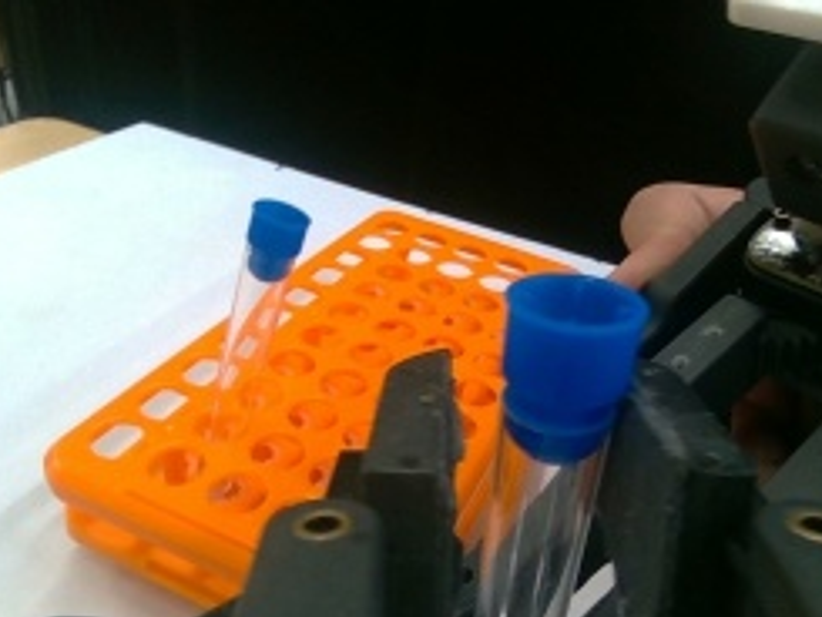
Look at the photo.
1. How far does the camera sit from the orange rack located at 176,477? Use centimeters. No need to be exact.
Around 23 centimeters.
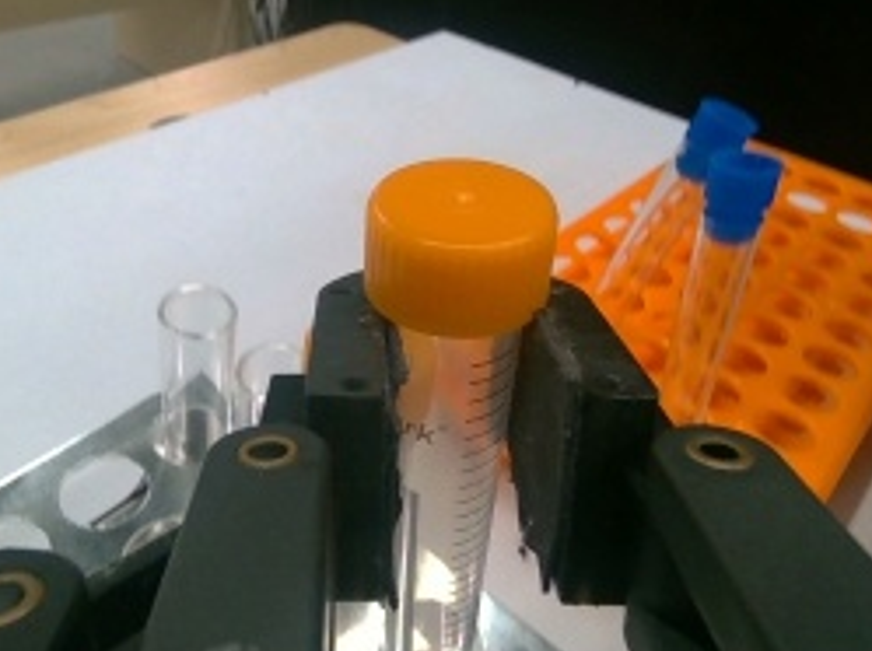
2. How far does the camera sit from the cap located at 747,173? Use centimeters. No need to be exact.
Around 17 centimeters.
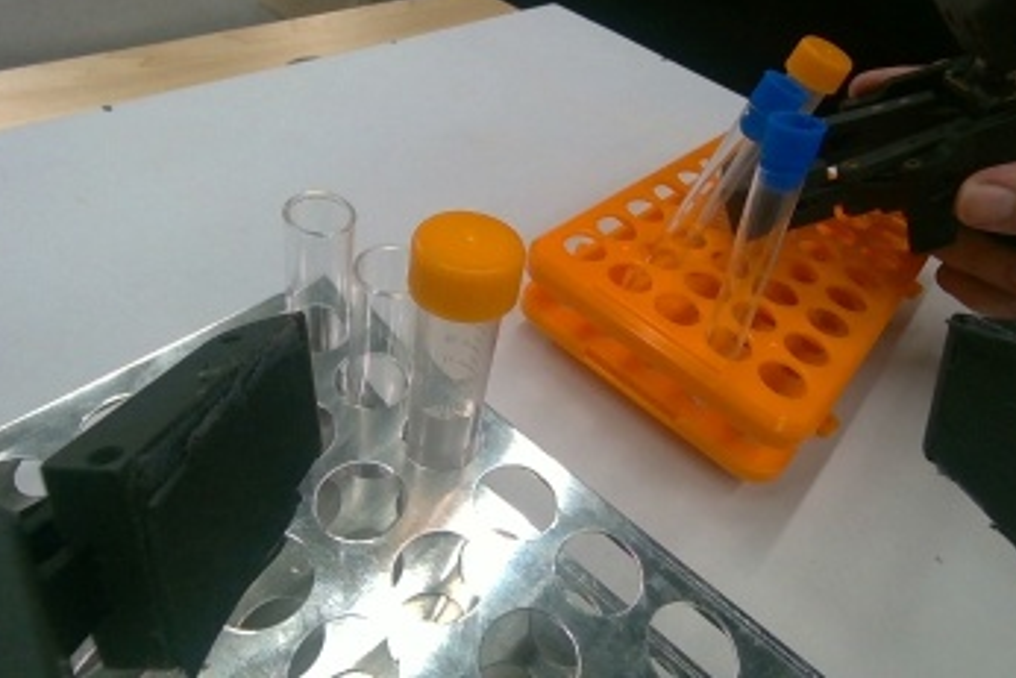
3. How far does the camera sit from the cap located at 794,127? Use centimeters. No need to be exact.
Around 18 centimeters.
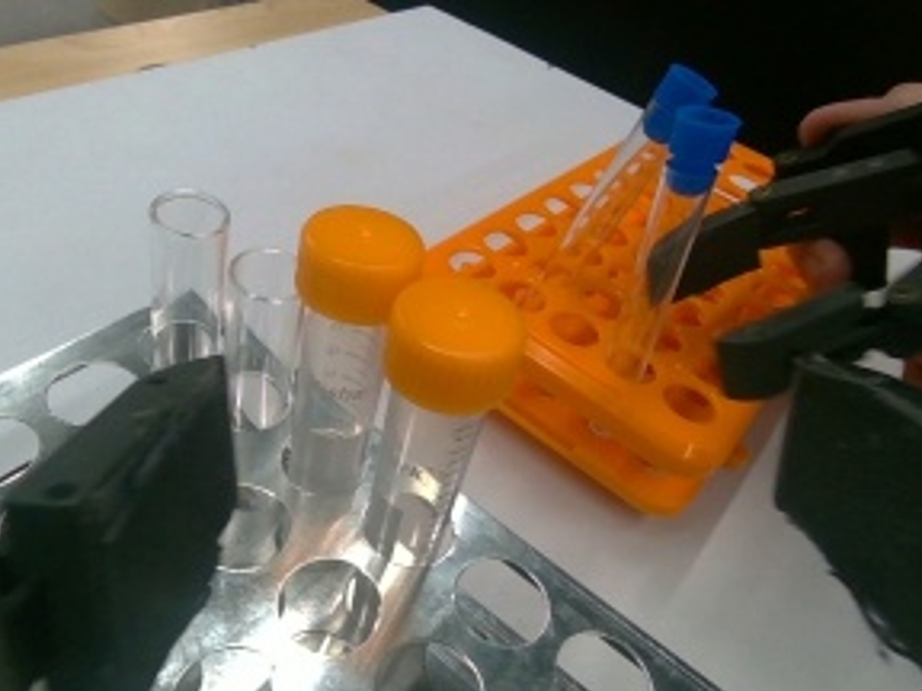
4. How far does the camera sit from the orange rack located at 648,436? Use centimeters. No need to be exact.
Around 21 centimeters.
